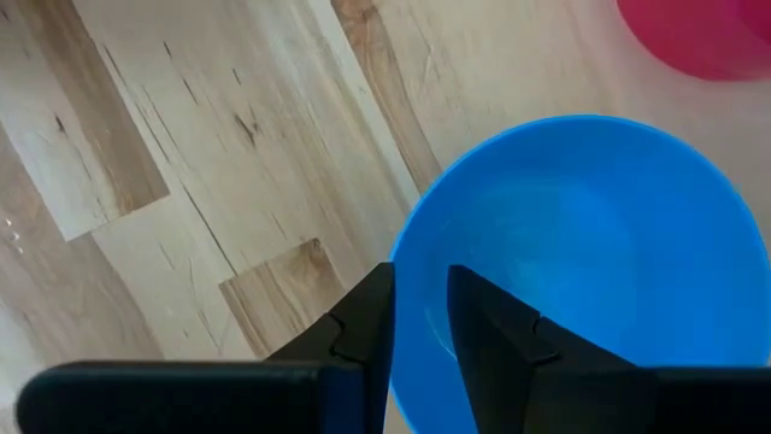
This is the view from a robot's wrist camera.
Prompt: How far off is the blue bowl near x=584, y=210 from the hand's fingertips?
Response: Roughly 8.7 centimeters.

